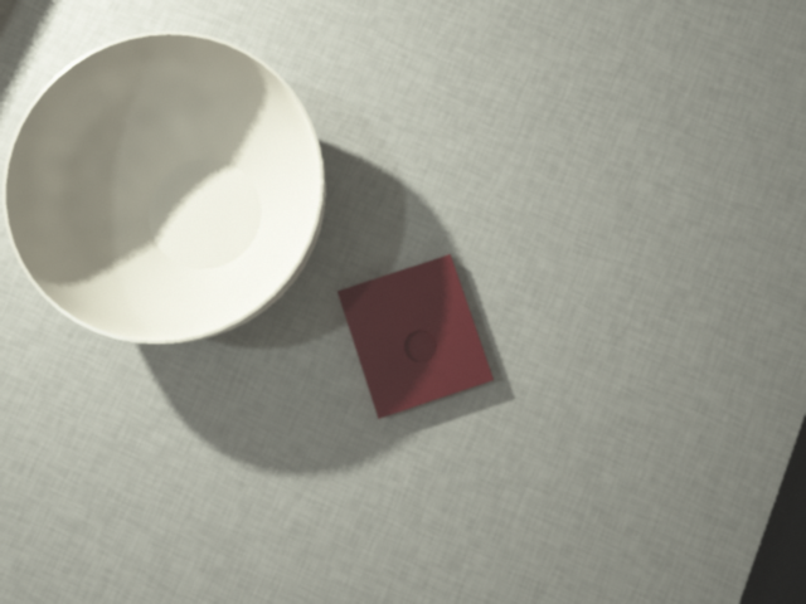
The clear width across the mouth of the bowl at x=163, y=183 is 23 centimeters.
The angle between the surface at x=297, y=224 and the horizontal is 41 degrees.
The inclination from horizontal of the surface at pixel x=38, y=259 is 82 degrees.
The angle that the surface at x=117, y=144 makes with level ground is 38 degrees.
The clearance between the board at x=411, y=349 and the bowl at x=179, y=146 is 4 centimeters.
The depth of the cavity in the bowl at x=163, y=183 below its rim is 9 centimeters.
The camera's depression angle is 84 degrees.
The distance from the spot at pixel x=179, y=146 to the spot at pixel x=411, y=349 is 27 centimeters.
